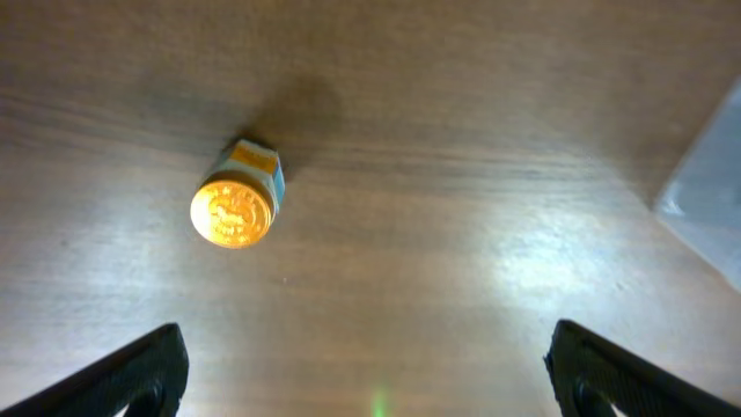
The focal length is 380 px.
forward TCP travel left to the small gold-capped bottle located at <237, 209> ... 3.6 in.
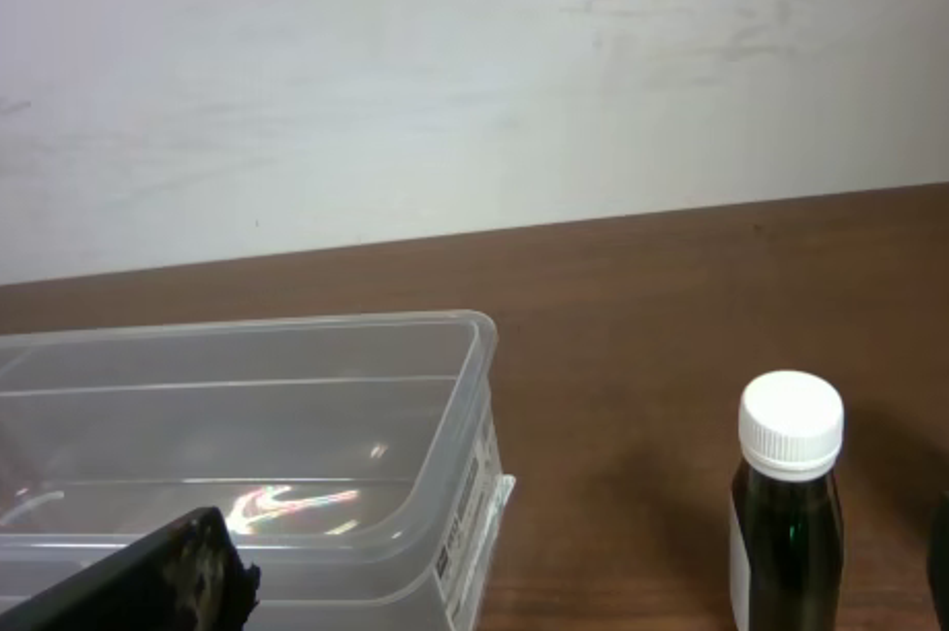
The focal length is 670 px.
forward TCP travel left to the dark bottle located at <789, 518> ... 3.4 in.
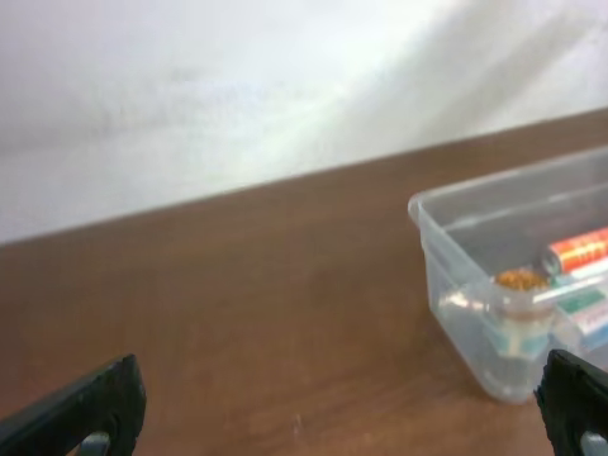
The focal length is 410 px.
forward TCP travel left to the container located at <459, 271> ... 5.3 in.
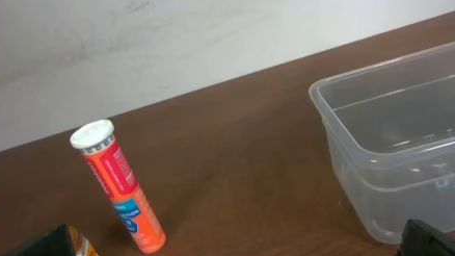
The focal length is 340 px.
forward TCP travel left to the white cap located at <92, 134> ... 6.2 in.
